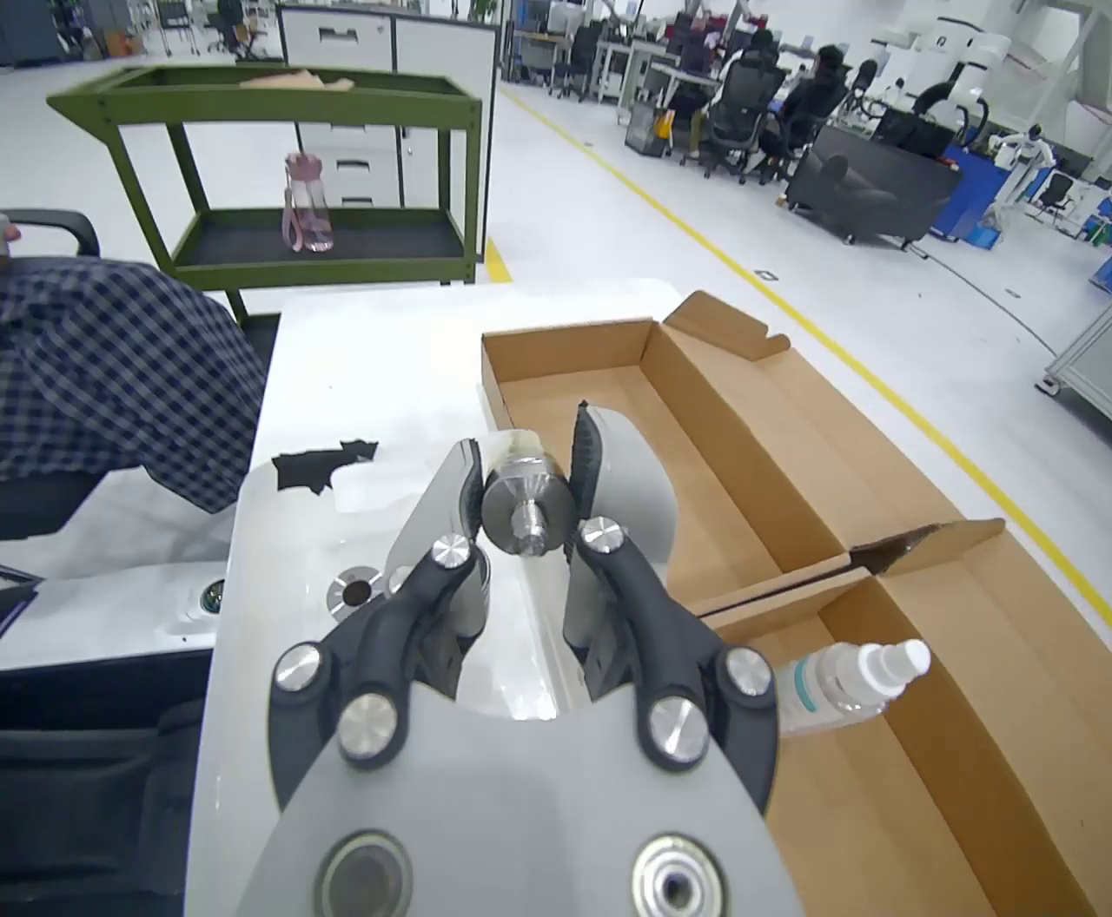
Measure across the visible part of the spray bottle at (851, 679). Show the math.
Real size ≈ 4.1 cm
Edges: (842, 642), (862, 720)
Apparent size = √((862 − 842)² + (720 − 642)²) = 81 px
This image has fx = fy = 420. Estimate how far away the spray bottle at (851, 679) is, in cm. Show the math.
Depth = focal length × real size / apparent size = 420 × 4.1 / 81 = 21.3 cm
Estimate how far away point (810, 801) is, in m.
0.251
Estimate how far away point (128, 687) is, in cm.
47.2
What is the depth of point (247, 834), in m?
0.215
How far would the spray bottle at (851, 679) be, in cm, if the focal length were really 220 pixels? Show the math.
Depth = focal length × real size / apparent size = 220 × 4.1 / 81 = 11.1 cm
